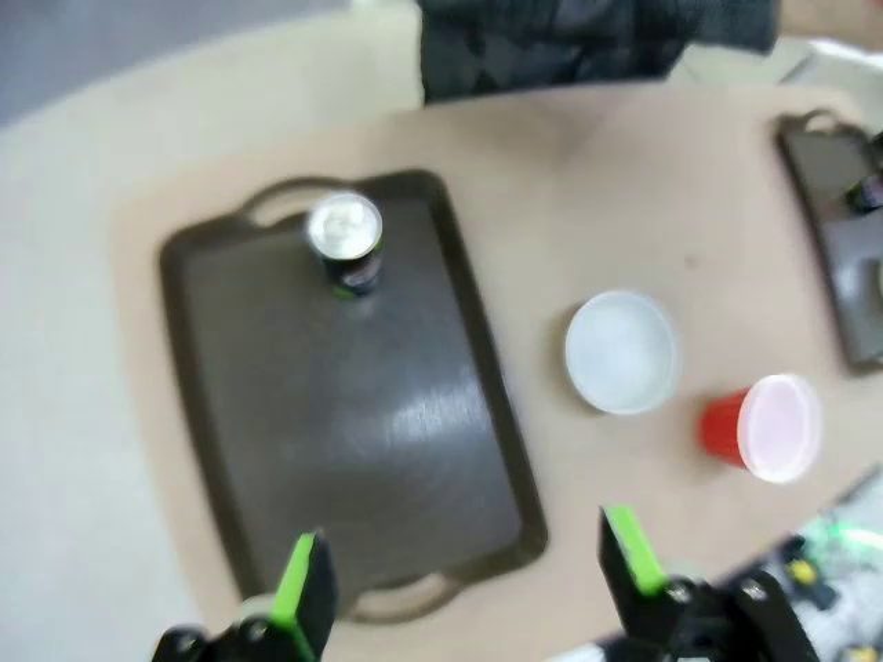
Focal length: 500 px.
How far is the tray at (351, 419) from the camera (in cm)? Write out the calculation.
Physical size ≈ 29.3 cm
Edge pixels: (193, 445), (496, 355)
Apparent size = √((496 - 193)² + (445 - 355)²) = 316 px
Distance = focal length × physical size / apparent size = 500 × 29.3 / 316 = 46.4 cm
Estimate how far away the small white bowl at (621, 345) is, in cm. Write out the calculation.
Physical size ≈ 11.9 cm
Edge pixels: (622, 291), (622, 414)
Apparent size = 414 - 291 = 123 px
Distance = focal length × physical size / apparent size = 500 × 11.9 / 123 = 48.4 cm
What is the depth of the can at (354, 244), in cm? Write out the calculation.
Physical size ≈ 4.8 cm
Edge pixels: (311, 244), (380, 244)
Apparent size = 380 - 311 = 69 px
Distance = focal length × physical size / apparent size = 500 × 4.8 / 69 = 34.8 cm
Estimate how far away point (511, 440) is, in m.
0.452
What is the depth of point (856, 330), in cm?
50.3
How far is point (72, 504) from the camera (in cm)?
38.2
